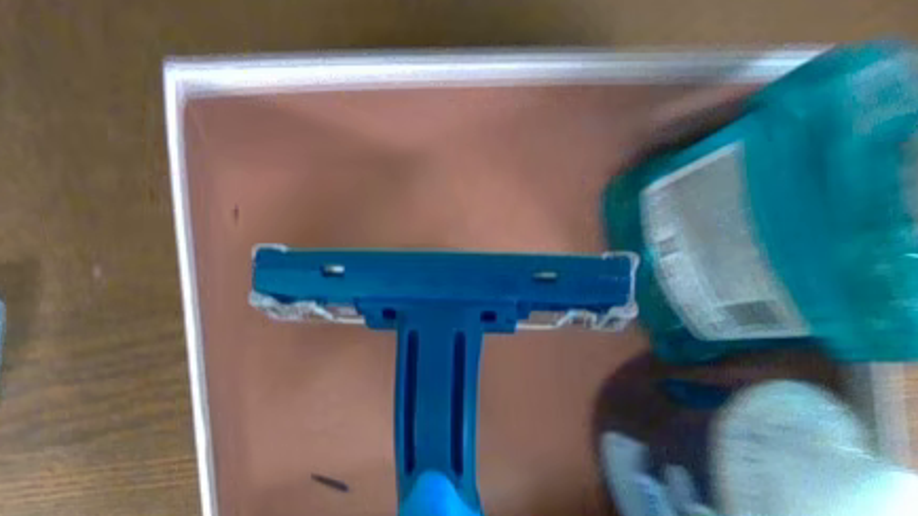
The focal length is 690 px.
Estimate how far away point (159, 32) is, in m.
0.252
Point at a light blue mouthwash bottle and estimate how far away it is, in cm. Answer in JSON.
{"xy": [823, 225], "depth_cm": 16.5}
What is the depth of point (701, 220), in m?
0.211
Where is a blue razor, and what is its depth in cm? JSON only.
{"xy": [438, 297], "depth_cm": 8.9}
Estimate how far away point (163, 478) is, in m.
0.250
